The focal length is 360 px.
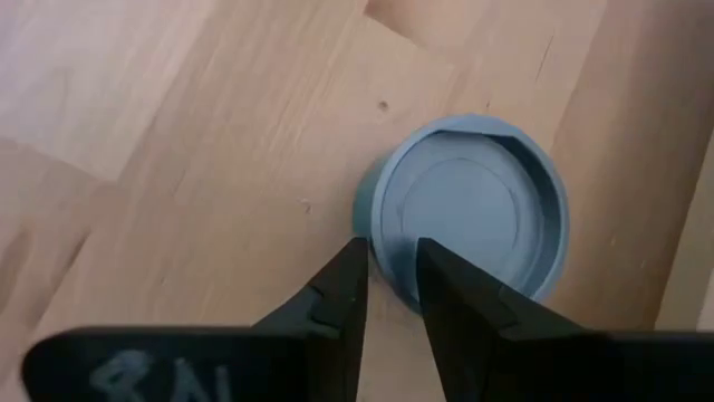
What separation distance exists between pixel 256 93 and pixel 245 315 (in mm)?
74

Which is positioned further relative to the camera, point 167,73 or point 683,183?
point 683,183

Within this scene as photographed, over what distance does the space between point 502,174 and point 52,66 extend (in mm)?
145

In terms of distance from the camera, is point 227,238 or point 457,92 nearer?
point 227,238

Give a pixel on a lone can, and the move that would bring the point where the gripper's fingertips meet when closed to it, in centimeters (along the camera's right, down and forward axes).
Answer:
(469, 207), offset (2.6, -1.6, 0.8)

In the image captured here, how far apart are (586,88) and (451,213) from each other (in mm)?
90

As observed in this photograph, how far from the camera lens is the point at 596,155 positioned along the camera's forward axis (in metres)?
0.149

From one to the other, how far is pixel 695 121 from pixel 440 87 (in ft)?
0.403

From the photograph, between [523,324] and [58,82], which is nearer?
[523,324]

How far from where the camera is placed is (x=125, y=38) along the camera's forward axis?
114 mm

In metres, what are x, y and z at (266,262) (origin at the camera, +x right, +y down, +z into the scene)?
(-0.030, 0.021, 0.120)

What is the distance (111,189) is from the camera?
111 millimetres

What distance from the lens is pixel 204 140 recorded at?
11.8 centimetres

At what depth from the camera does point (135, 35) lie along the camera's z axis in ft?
0.377

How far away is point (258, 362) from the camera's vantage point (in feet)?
0.109

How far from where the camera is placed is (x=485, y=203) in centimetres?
11.8

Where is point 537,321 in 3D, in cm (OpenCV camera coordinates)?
(3.1, 2.1, 6.1)

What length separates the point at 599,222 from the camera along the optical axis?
0.148 metres
